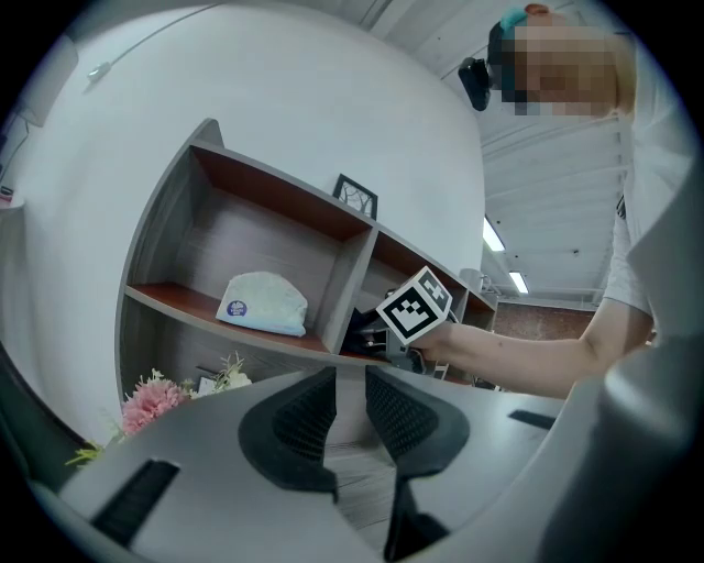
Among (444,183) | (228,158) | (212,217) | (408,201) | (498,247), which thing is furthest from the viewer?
(498,247)

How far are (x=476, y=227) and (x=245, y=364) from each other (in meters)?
0.976

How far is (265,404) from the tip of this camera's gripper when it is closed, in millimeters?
70

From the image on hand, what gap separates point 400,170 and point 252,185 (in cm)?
42.7

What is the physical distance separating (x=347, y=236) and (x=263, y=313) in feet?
0.697

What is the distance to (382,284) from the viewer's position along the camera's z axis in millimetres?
424

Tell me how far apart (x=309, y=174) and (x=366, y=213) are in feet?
0.529

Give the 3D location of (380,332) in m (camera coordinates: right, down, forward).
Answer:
(0.039, 0.074, 0.234)

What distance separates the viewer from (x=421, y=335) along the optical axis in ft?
0.717

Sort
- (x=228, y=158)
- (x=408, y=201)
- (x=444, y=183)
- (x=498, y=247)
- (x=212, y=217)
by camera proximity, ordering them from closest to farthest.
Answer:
(x=228, y=158) < (x=212, y=217) < (x=408, y=201) < (x=444, y=183) < (x=498, y=247)

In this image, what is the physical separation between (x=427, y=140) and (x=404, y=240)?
1.909ft

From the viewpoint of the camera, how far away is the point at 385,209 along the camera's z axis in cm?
42.0

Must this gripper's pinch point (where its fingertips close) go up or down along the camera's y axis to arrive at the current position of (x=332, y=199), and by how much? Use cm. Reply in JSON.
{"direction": "up", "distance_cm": 17.3}

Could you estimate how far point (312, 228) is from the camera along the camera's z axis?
0.339 meters

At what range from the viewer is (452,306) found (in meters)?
0.406

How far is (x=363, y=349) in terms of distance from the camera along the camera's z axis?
27.9cm

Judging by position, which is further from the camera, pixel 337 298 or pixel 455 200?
pixel 455 200

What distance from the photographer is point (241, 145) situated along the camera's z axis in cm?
26.0

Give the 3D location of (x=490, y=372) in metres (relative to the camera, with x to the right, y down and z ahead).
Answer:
(0.199, 0.131, 0.182)

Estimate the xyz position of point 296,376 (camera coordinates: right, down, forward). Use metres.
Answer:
(-0.034, 0.057, 0.090)

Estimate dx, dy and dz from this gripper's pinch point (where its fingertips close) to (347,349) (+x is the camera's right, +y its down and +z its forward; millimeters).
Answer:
(-19, 64, 169)

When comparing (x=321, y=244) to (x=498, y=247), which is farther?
(x=498, y=247)

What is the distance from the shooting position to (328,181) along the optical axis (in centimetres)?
35.1

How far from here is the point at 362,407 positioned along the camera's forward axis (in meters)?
0.411

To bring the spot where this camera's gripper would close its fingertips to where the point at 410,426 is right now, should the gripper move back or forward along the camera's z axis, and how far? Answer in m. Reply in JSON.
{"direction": "back", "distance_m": 0.047}

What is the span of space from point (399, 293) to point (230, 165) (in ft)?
0.977

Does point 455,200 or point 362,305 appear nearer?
point 362,305
